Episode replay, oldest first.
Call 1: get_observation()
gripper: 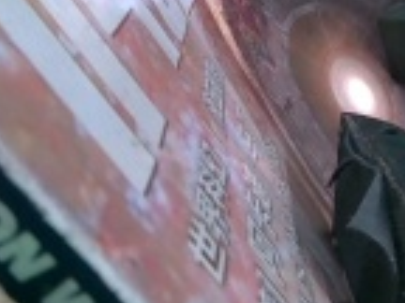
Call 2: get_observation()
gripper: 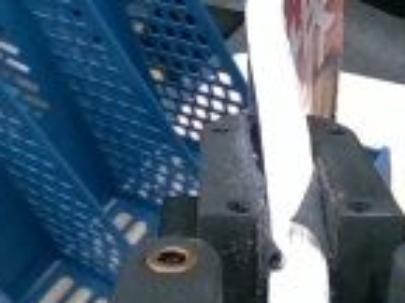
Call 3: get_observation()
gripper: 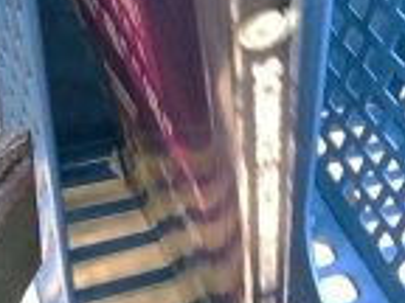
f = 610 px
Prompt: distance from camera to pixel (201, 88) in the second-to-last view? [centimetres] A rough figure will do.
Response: ~55 centimetres.

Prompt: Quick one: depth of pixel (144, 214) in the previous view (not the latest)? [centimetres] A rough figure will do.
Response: ~59 centimetres.

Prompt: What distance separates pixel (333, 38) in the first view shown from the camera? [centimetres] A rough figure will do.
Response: ~16 centimetres.

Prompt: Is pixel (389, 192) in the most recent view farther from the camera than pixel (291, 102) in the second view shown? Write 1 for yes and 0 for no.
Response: 1

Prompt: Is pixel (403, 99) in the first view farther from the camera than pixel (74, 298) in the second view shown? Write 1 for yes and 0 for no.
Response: 0

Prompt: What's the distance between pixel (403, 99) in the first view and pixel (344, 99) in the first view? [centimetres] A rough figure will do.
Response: ~2 centimetres.

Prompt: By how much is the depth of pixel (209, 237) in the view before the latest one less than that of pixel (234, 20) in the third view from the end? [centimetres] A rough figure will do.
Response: 6 centimetres.

